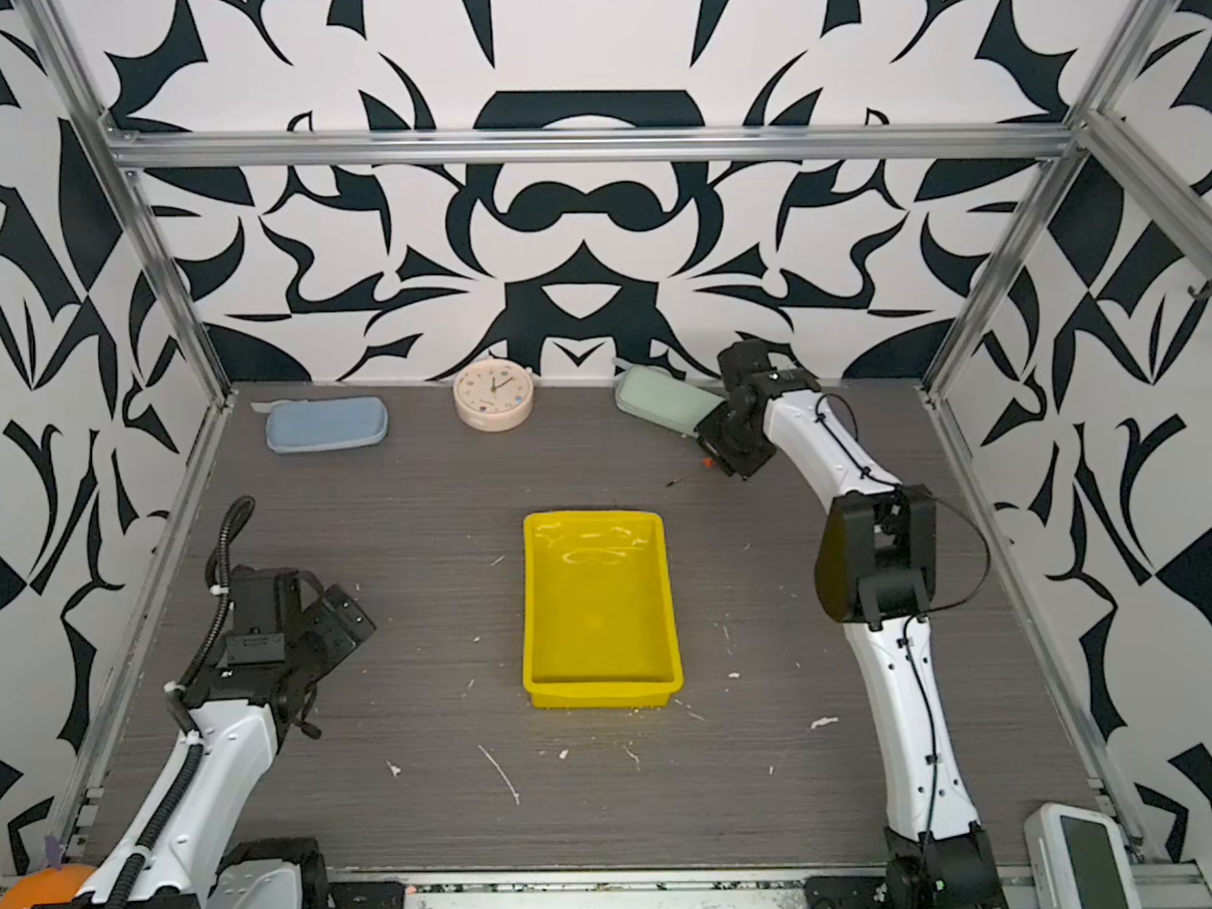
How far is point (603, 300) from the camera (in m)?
1.166
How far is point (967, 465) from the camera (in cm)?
119.8
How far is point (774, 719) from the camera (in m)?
0.887
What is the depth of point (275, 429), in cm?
114.0
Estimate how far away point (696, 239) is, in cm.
108.5
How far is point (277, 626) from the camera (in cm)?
68.1
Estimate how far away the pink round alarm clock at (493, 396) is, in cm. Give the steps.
True size: about 12.5 cm
Edge pixels: (453, 396), (533, 396)
Size in the image = 533 - 453 = 80 px
Focal length: about 760 px
Depth = focal length * true size / size in the image = 760 * 12.5 / 80 = 118.8 cm
